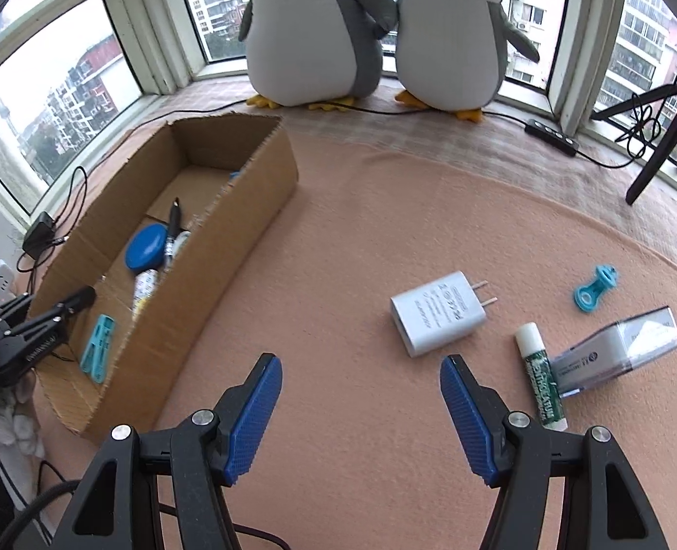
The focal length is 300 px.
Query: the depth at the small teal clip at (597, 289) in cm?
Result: Around 16.5 cm
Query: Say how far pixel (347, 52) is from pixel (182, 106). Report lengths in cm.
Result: Around 34.7 cm
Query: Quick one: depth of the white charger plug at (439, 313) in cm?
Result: Around 15.9 cm
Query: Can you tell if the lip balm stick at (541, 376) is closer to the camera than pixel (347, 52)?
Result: Yes
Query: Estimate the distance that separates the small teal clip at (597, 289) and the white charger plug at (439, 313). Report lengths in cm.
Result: Around 14.0 cm
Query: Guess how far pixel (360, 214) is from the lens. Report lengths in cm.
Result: Around 23.1 cm
